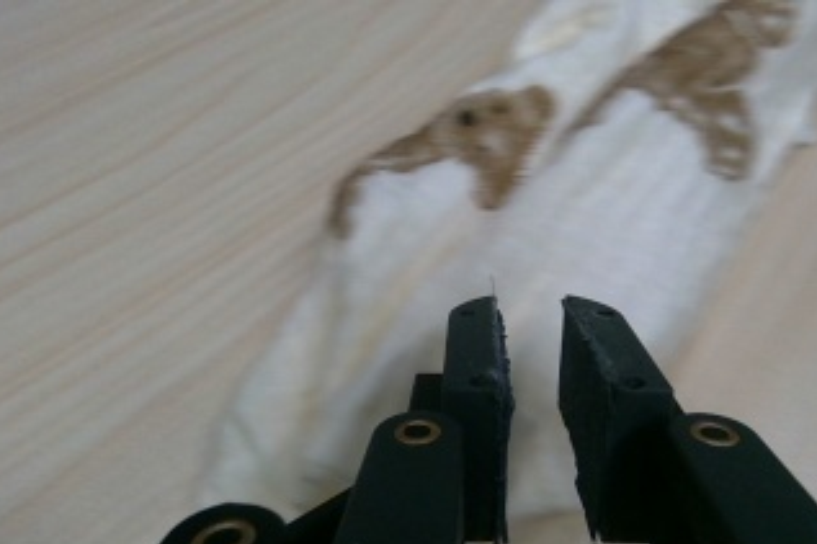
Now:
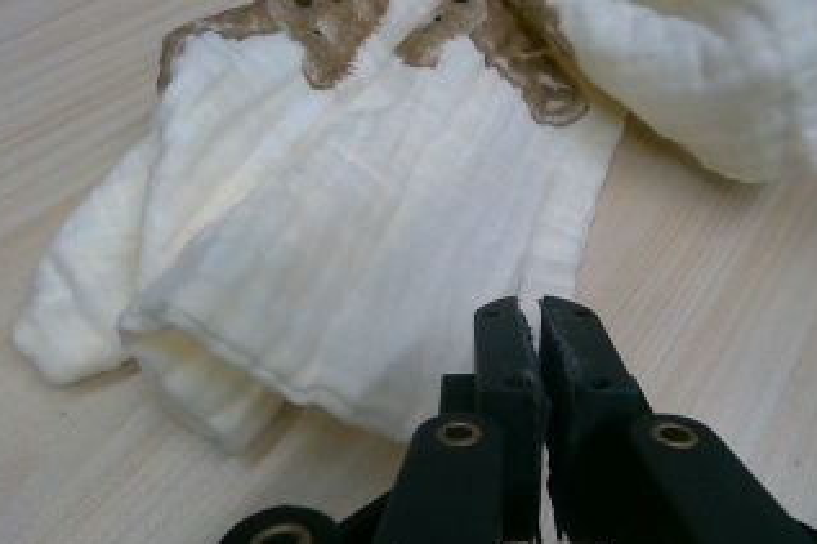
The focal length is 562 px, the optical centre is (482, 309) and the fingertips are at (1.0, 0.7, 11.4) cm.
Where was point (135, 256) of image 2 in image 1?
[312, 417]
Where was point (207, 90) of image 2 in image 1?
[384, 241]
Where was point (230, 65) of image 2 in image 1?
[403, 206]
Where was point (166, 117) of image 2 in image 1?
[346, 276]
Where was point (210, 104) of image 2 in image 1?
[386, 256]
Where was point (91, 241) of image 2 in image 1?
[271, 400]
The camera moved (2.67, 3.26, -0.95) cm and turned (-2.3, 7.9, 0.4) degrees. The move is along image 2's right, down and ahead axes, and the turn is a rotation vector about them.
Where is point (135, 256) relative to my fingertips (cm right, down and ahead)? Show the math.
Same point in image 1: (312, 417)
Lens distortion: small
Without the rotation = (312, 417) rotated by (2.3, -7.9, -0.4) degrees = (225, 400)
Disparity in y = 400 - 256 = 144 px
Pixels from centre = 400 - 309 = 91 px
Depth = (focal length * move down - pixels from centre * move ahead) / disparity = (562 * 3.26 - 91 * (-0.95)) / 144 = (1832.12 - (-86.45)) / 144 = 1918.57 / 144 = 13.3 cm
Right of the camera = (x - centre x) * depth / focal length = (135 - 482) * 13.3 / 562 = -8.2 cm
Down from the camera = (y - centre y) * depth / focal length = (256 - 309) * 13.3 / 562 = -1.3 cm
From the fingertips = (right, down, depth) - fingertips = (-8.2, -1.3, 13.3) - (1.0, 0.7, 11.4) = (-9.2, -2.0, 1.9) cm
Would closing now pinch that exact spot? no
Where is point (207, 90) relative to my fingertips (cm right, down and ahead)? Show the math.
Same point in image 1: (384, 241)
Lens distortion: small
Without the rotation = (384, 241) rotated by (2.3, -7.9, -0.4) degrees = (300, 216)
Disparity in y = 216 - 90 = 126 px
Pixels from centre = 216 - 309 = -93 px
Depth = (focal length * move down - pixels from centre * move ahead) / disparity = (562 * 3.26 - (-93) * (-0.95)) / 126 = (1832.12 - 88.35) / 126 = 1743.77 / 126 = 13.8 cm
Right of the camera = (x - centre x) * depth / focal length = (207 - 482) * 13.8 / 562 = -6.8 cm
Down from the camera = (y - centre y) * depth / focal length = (90 - 309) * 13.8 / 562 = -5.4 cm
From the fingertips = (right, down, depth) - fingertips = (-6.8, -5.4, 13.8) - (1.0, 0.7, 11.4) = (-7.8, -6.1, 2.4) cm
Would closing now pinch that exact spot? no
